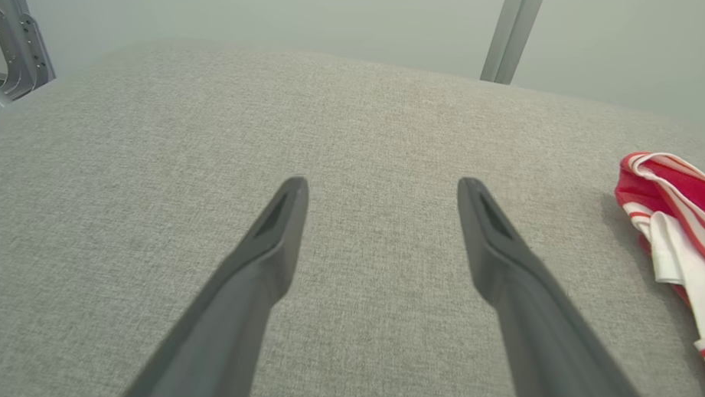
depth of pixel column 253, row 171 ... 25.9cm
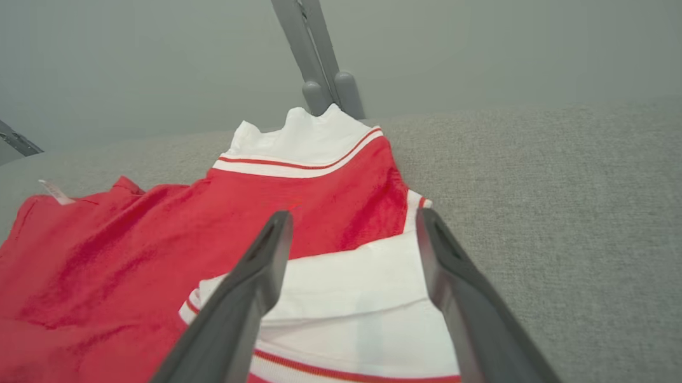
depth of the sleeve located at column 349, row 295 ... 17.0cm
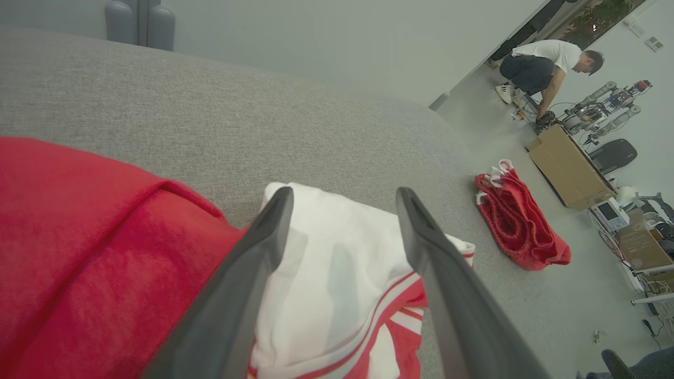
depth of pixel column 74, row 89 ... 16.2cm
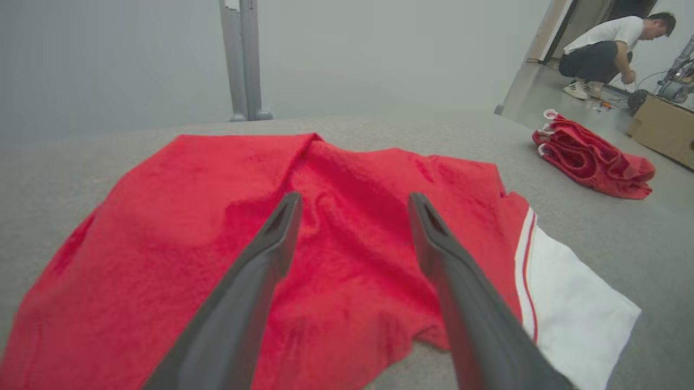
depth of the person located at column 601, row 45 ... 220.8cm
